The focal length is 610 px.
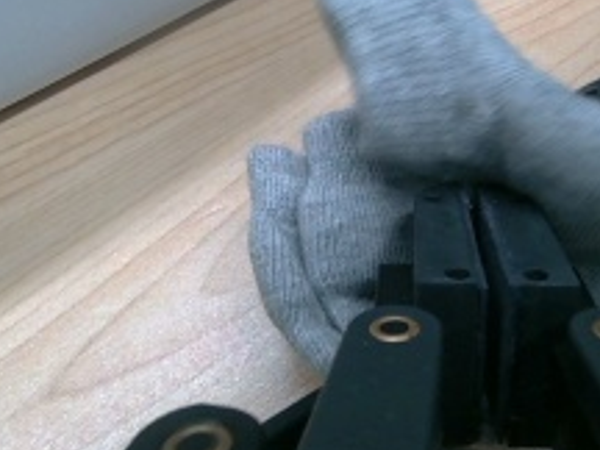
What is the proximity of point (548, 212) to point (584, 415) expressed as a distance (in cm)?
3.2

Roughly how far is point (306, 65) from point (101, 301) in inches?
2.93

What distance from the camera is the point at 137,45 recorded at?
0.164 meters

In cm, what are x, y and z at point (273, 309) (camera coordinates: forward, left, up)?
(9.8, 0.4, -1.3)

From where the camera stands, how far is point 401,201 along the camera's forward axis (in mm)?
98

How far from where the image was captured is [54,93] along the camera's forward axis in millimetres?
157

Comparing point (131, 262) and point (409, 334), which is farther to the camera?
point (131, 262)

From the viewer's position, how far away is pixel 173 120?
0.148 meters

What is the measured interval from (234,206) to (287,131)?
0.023 meters

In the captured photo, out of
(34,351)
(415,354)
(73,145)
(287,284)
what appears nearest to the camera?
(415,354)

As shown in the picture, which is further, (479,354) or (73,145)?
(73,145)

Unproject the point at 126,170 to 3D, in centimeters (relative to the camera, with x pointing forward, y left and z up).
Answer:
(14.2, 3.7, 1.2)

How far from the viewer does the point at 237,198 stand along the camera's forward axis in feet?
0.442

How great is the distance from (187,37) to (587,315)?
0.432 feet

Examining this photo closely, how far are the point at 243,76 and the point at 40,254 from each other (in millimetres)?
61

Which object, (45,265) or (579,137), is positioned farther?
(45,265)

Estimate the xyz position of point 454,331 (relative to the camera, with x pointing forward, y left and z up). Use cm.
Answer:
(7.1, -1.9, -1.3)

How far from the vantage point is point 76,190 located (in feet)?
0.459

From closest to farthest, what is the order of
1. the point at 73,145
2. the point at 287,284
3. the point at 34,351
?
the point at 287,284, the point at 34,351, the point at 73,145

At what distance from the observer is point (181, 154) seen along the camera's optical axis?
143 mm

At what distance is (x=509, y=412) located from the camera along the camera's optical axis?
0.072 metres

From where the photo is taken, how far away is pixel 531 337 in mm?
69
